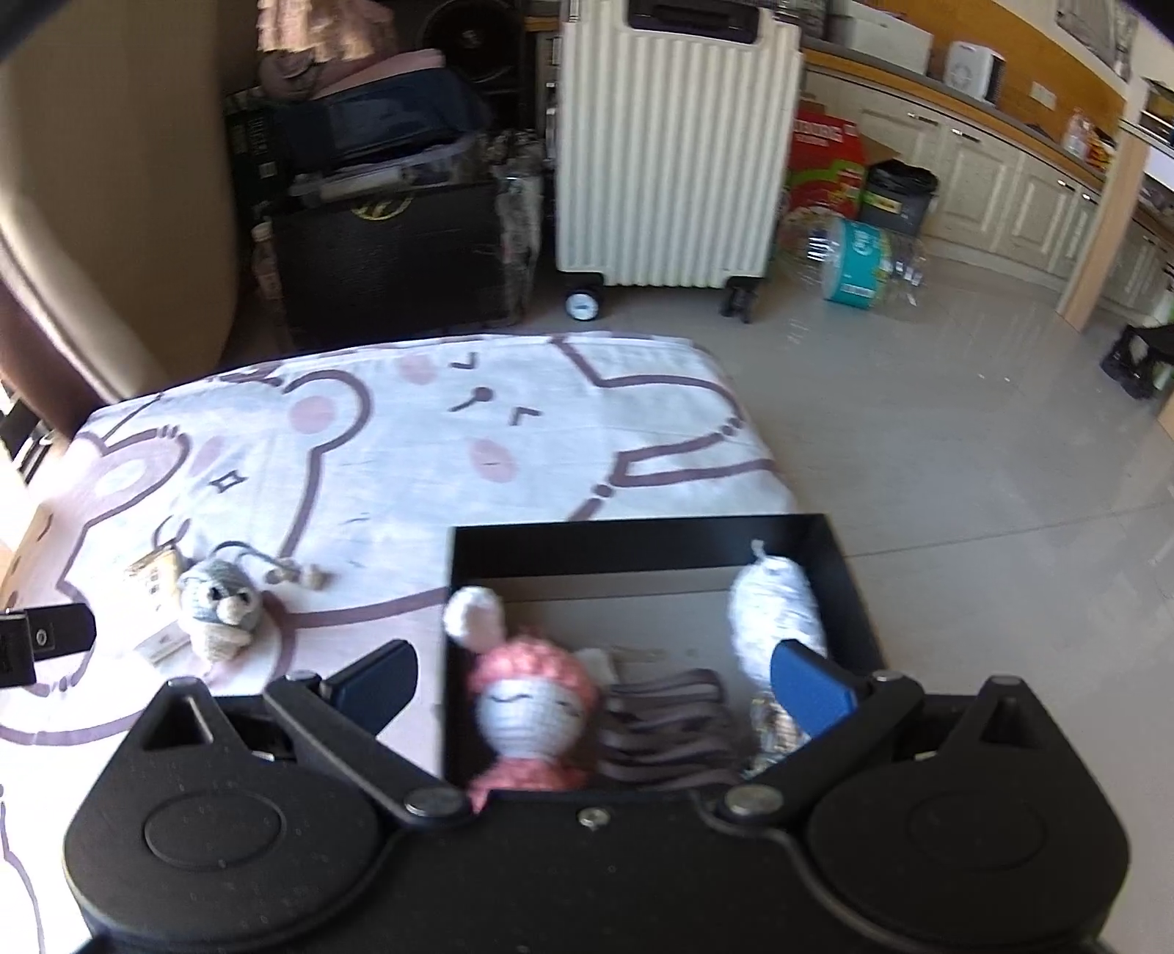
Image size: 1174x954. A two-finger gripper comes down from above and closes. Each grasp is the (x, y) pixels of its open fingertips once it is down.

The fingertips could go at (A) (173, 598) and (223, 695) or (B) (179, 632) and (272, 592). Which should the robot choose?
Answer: B

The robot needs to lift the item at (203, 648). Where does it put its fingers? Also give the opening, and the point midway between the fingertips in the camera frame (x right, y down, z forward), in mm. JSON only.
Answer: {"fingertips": [[183, 658], [265, 572]], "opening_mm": 78, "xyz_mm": [-225, 62, 268]}

